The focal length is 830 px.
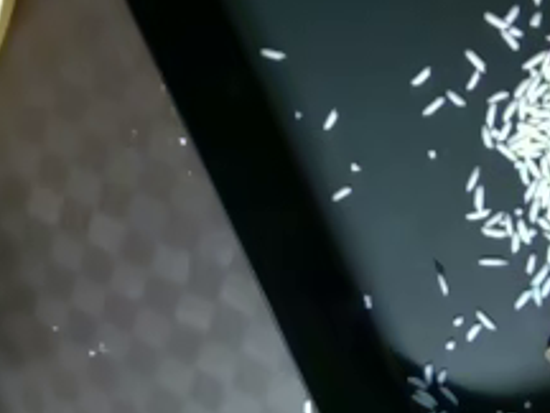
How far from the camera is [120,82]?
0.847ft

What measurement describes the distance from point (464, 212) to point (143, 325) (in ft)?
0.366

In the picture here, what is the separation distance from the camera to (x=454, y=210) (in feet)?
0.776

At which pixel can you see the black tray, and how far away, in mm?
[393, 72], 233 mm

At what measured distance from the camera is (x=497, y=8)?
220 millimetres

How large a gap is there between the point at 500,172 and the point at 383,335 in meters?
0.060

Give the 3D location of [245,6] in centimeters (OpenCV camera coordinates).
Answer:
(-0.9, -5.8, 24.0)

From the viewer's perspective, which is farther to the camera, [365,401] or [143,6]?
[365,401]

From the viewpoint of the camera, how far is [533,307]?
236 mm

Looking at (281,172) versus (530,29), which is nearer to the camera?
(530,29)

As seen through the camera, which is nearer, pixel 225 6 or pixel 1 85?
pixel 225 6

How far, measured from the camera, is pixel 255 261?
0.751 ft

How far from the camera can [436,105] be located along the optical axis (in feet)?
0.758

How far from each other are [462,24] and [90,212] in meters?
0.131

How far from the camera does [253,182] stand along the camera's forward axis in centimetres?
23.9

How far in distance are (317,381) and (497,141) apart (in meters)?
0.081

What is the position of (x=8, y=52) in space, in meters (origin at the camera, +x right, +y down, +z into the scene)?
(-0.089, -0.052, 0.268)

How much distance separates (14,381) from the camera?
0.302m
